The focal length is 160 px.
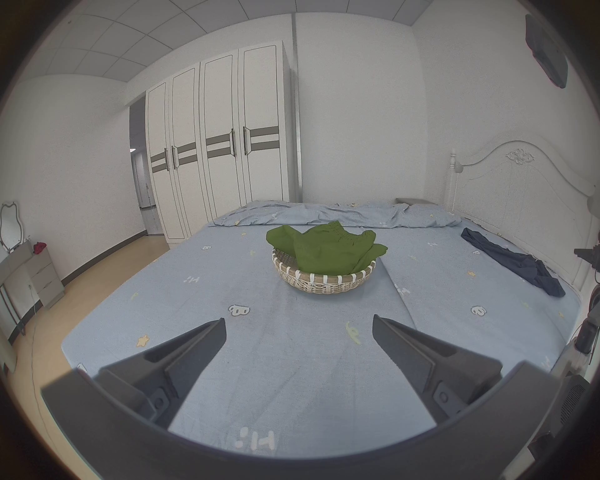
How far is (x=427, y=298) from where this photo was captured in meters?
0.331

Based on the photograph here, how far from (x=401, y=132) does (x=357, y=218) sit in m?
1.507

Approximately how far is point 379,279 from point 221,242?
66.3 cm

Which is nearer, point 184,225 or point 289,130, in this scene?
point 289,130

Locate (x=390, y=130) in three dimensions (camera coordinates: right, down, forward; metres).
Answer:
(1.022, -1.235, 1.461)

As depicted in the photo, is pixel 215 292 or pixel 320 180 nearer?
pixel 215 292

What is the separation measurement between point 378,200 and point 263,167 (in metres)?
1.339

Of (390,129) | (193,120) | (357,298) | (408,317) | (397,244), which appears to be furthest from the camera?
(390,129)

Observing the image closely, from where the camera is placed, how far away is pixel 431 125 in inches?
50.55

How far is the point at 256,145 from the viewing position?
3.970 feet

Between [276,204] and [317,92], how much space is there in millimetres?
1422

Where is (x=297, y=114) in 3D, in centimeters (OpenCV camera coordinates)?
(-2.9, -135.7, 147.3)

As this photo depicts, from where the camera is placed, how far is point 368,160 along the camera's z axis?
162.5 centimetres

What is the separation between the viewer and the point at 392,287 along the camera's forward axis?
381mm

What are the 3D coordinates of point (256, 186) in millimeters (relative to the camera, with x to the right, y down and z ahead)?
(-384, -472, 1351)

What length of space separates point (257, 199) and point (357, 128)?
132.7 cm

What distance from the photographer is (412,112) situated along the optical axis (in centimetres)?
132.4

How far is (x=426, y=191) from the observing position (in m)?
1.609

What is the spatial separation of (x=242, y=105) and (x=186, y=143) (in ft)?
2.141

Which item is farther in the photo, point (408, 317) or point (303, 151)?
point (303, 151)

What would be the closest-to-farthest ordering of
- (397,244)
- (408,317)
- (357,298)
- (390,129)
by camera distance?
(408,317) < (357,298) < (397,244) < (390,129)

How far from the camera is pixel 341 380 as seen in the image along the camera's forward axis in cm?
19.6

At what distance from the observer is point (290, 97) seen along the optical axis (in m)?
1.317
